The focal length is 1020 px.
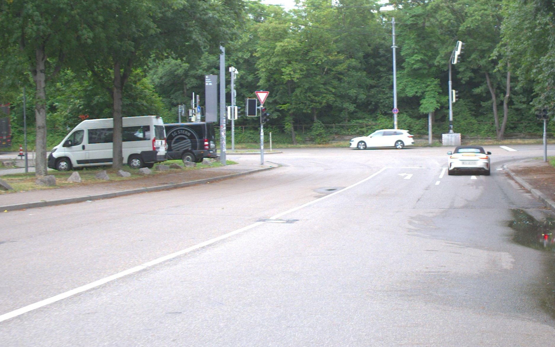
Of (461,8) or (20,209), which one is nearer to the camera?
(20,209)

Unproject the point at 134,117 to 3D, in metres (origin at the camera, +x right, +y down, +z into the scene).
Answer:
(-6.57, -2.56, 46.77)

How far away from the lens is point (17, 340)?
8038mm

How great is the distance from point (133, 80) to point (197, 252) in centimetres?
2864

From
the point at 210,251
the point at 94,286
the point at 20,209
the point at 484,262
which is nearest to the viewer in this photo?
the point at 94,286

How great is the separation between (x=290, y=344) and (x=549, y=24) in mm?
32165

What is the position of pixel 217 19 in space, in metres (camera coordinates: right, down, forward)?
(-2.24, -5.73, 38.16)

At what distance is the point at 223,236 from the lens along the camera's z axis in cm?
1734

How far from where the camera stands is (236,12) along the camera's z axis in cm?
4062

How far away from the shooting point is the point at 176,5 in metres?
34.7

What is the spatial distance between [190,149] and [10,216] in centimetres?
3475

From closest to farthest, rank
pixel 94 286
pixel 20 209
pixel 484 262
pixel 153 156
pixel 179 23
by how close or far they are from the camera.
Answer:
pixel 94 286 < pixel 484 262 < pixel 20 209 < pixel 179 23 < pixel 153 156

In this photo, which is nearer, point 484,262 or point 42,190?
point 484,262

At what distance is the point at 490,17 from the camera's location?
7517 cm

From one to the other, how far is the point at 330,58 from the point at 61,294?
6931cm

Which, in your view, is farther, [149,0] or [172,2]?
[172,2]

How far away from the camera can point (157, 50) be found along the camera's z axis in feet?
132

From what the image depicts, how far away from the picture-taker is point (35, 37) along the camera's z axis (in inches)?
1441

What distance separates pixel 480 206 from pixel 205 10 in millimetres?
17211

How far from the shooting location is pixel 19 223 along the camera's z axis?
749 inches

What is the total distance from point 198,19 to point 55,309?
102 feet

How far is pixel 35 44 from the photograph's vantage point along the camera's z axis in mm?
35673

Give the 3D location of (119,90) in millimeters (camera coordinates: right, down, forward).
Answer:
(-6666, -3473, 42970)
